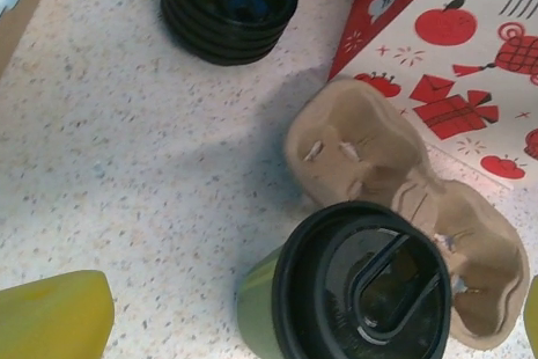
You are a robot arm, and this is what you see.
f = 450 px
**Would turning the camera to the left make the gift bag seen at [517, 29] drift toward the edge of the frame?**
Yes

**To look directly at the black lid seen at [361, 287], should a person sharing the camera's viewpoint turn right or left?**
Right

